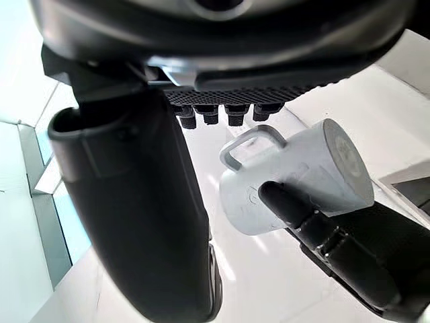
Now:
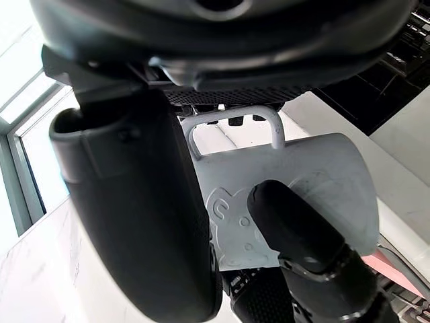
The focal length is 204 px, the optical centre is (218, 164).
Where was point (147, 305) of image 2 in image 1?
on the gripper
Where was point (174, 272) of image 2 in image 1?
on the gripper
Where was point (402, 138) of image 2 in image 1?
out of view
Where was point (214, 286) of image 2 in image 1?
on the gripper
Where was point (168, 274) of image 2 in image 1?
on the gripper
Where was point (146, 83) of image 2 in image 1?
on the gripper
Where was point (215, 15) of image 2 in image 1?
on the gripper
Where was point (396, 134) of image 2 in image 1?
out of view
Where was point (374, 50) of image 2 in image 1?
on the gripper
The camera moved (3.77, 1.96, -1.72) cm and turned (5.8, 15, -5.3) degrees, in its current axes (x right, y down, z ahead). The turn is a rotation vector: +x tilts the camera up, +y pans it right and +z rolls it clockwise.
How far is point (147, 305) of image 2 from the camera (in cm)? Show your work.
Same point in image 1: it moves with the camera, so can't triangulate
Estimated depth ≈ 6.2 cm
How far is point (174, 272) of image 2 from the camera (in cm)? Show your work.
Same point in image 1: it moves with the camera, so can't triangulate
Estimated depth ≈ 6.1 cm
